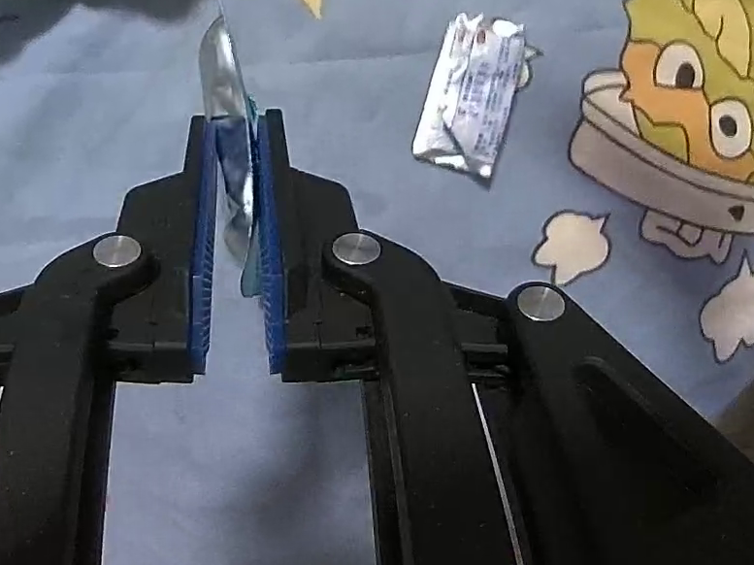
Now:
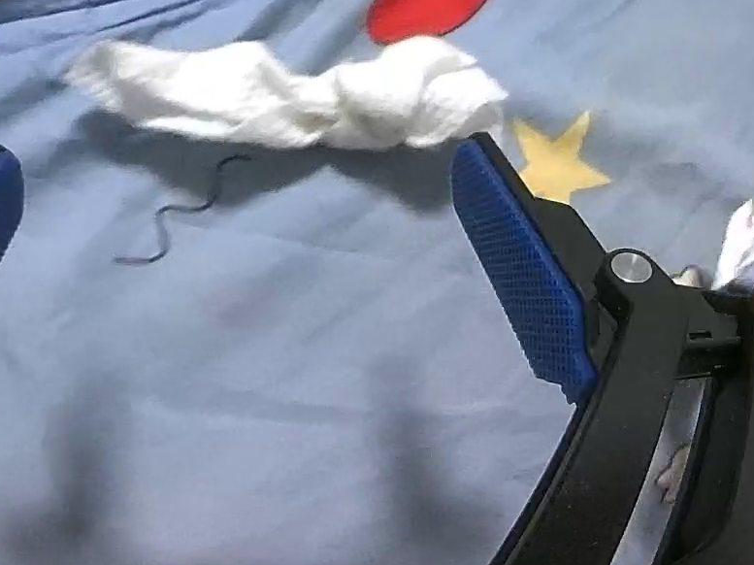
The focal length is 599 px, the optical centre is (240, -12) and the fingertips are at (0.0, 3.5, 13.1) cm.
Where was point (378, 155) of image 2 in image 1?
out of view
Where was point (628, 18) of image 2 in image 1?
out of view
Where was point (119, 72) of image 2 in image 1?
out of view
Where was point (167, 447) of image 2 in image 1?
out of view
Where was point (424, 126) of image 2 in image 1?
out of view
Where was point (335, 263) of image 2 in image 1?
[94, 84]
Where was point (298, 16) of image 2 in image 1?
out of view
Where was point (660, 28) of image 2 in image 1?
out of view
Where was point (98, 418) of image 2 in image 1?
out of view
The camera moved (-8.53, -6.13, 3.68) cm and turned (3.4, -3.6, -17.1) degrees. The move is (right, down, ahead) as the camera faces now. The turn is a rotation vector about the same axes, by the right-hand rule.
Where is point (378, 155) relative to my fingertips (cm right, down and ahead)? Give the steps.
Match in image 1: out of view, so can't triangulate
Depth by eye ≈ 21.1 cm
Right of the camera ≈ 5.1 cm
Down from the camera ≈ 6.2 cm
Offset = (right, down, depth) - fingertips = (5.1, 6.2, 21.1) - (0.0, 3.5, 13.1) = (5.1, 2.7, 8.0) cm
If I closed now, would that point be between the fingertips? no
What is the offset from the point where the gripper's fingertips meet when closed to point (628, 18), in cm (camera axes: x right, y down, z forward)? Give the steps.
Match in image 1: out of view, so can't triangulate
Depth by eye ≈ 23.7 cm
Right of the camera ≈ 18.1 cm
Down from the camera ≈ 1.4 cm
Offset = (right, down, depth) - fingertips = (18.1, 1.4, 23.7) - (0.0, 3.5, 13.1) = (18.1, -2.1, 10.6) cm
If I closed now, would that point be between the fingertips? no
